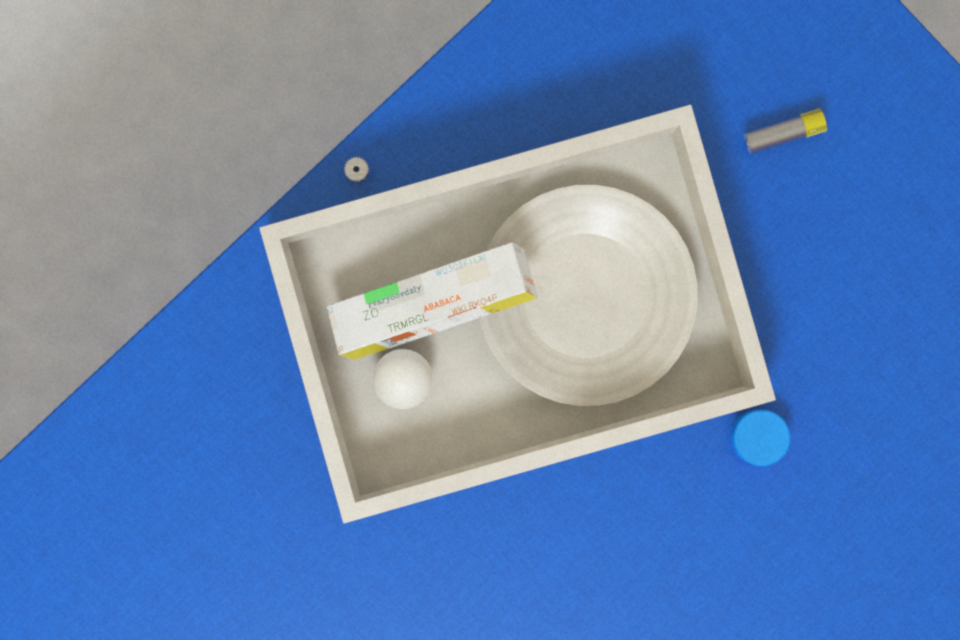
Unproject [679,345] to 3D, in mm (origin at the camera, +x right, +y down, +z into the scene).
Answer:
(174, 22, 1676)

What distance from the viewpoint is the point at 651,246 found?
1.687m

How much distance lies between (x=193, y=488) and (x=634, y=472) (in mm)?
390

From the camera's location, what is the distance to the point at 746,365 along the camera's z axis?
5.376ft

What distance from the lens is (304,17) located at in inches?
93.39

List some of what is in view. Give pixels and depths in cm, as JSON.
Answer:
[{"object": "plate", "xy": [594, 296], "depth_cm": 169.4}, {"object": "cylinder", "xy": [760, 437], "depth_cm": 167.7}]

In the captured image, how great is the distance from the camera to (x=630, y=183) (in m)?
1.699

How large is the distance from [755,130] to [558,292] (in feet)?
0.734

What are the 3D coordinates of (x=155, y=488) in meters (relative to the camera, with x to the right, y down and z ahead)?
(-0.287, 0.149, 1.699)

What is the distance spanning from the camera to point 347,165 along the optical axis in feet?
5.543

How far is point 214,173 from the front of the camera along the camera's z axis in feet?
7.777

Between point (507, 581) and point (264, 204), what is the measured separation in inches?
32.34

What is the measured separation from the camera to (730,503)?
66.90 inches

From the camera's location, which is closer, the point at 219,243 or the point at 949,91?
the point at 949,91

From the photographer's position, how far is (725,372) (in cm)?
169.7

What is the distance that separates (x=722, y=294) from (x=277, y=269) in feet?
1.258

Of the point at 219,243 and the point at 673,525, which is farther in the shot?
the point at 219,243
